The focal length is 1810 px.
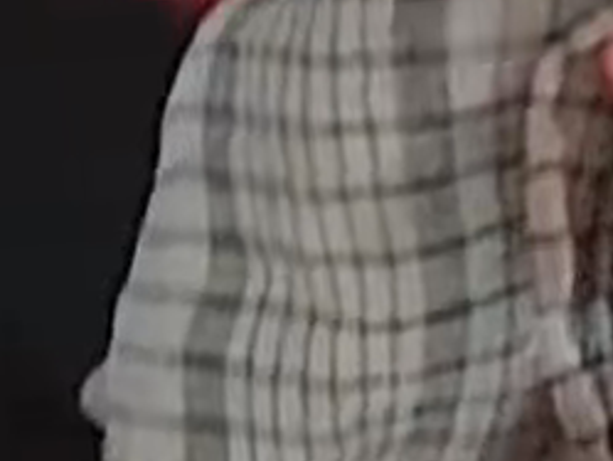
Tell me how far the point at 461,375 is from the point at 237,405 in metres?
0.05

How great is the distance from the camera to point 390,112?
1.097 feet

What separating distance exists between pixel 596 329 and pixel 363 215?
0.05 m

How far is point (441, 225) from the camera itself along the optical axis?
0.35 metres

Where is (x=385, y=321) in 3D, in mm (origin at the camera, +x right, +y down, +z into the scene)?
(15, 18, 349)

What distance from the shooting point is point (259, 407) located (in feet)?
1.19

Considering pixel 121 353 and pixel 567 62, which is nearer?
pixel 567 62

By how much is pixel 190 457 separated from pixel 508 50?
0.349 feet

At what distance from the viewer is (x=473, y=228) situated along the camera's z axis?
351mm

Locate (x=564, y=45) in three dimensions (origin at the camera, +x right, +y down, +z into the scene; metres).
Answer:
(0.048, -0.034, 0.335)

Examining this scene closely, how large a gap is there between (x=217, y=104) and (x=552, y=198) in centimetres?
7.0

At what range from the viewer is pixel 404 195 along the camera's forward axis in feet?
1.12

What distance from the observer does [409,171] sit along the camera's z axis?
34.0cm

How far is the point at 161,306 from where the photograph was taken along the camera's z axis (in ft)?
1.21

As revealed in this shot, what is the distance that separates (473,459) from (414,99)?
93mm

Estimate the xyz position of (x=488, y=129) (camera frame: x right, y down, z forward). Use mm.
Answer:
(34, -19, 340)

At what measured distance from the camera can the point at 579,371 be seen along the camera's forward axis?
0.34 metres

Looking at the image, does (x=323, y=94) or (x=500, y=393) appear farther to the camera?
(x=500, y=393)

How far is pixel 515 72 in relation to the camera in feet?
1.10
